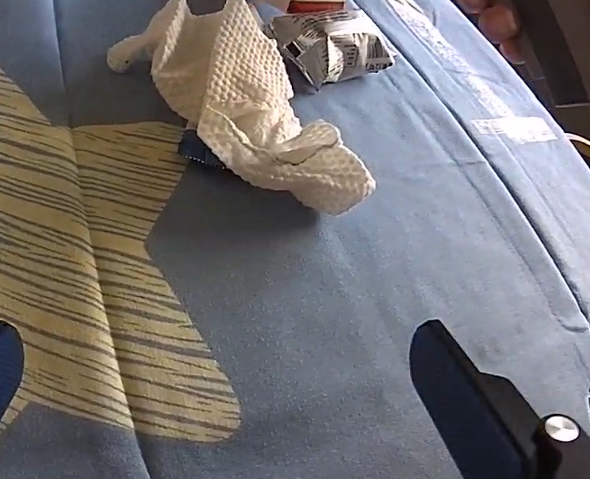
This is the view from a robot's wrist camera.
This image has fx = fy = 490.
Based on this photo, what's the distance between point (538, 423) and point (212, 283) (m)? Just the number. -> 0.144
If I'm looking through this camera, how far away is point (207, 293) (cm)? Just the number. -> 19.2
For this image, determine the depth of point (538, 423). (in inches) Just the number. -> 3.0
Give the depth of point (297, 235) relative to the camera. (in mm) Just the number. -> 226
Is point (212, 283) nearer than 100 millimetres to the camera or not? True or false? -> False.
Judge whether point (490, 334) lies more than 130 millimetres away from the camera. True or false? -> True.
